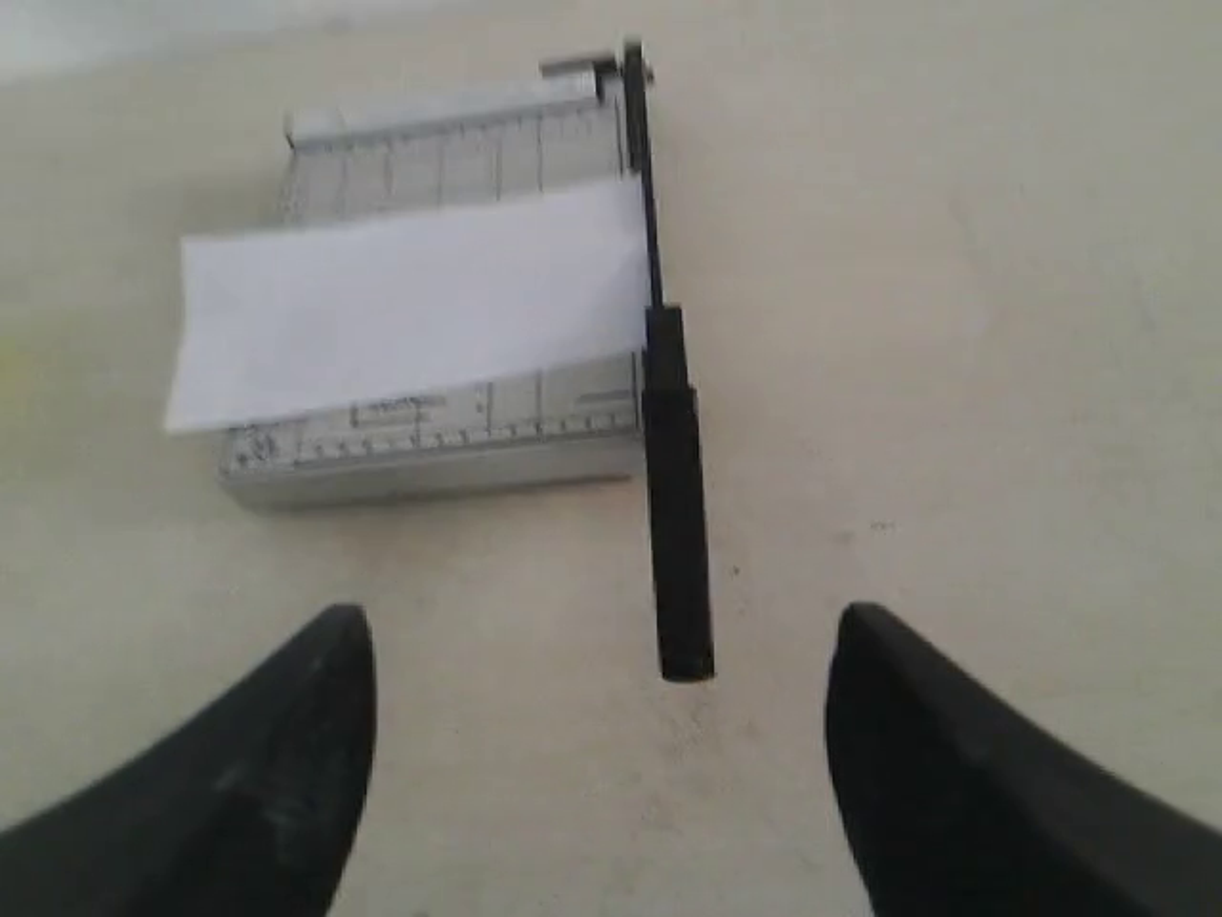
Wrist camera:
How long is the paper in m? In the real world, the longest dimension of the paper is about 0.210 metres.
